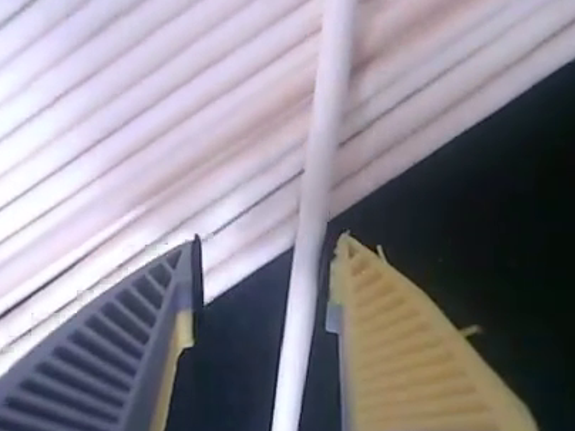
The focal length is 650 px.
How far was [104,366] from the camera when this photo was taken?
3.78 inches

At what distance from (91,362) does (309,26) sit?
0.080m

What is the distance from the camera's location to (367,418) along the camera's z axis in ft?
0.288

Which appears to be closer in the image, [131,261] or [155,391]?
[155,391]

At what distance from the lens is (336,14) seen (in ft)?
0.432

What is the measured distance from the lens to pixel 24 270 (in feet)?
0.516

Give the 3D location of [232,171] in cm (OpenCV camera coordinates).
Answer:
(-1.2, -1.0, 14.6)

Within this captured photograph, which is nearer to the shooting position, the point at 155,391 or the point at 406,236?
the point at 155,391

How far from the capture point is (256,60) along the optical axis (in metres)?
0.138

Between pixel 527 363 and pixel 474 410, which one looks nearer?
pixel 474 410

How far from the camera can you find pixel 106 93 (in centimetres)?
14.2

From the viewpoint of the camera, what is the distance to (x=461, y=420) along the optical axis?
0.086m

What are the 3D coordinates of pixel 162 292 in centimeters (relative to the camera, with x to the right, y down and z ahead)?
(-2.2, 1.4, 11.5)

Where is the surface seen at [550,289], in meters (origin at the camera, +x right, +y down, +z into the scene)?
(0.058, 0.016, 0.148)

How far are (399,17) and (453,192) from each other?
40 mm

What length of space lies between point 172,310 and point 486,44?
82 millimetres

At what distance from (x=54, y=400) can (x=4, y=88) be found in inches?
3.28

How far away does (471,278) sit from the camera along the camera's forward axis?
14.9cm

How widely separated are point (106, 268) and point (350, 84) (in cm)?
7.1

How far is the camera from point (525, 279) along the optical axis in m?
0.148
